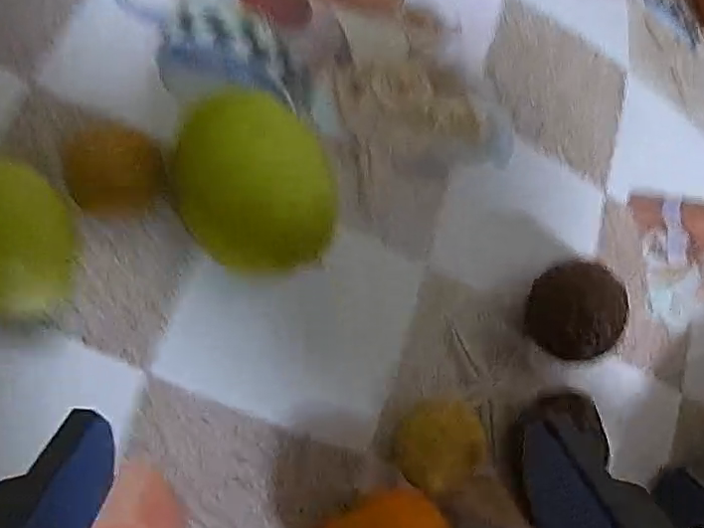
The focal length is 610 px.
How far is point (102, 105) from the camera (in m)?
0.17
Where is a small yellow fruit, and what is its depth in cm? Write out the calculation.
Location: (440, 440)
Edges: (399, 469), (478, 417)
Span in pixels = sqrt((478 - 399)^2 + (469 - 417)^2) = 95 px
True span: about 2.6 cm
Distance from the camera = focal length * true span / span in pixels = 610 * 2.6 / 95 = 16.7 cm
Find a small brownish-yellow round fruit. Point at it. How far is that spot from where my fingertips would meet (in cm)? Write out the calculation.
Where the fingertips would meet: at (313, 408), depth: about 13.1 cm
Small brownish-yellow round fruit: at (113, 166), depth: about 14.6 cm
Forward = object depth - fingertip depth = 14.6 - 13.1 = 1.5 cm
Right of the fingertips: about -5.0 cm
Down from the fingertips: about -5.5 cm
Straight-line distance = sqrt(forward^2 + right^2 + down^2) = sqrt(1.5^2 + (-5.0)^2 + (-5.5)^2) = 7.6 cm
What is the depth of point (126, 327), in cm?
15.8
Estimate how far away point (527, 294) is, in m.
0.20
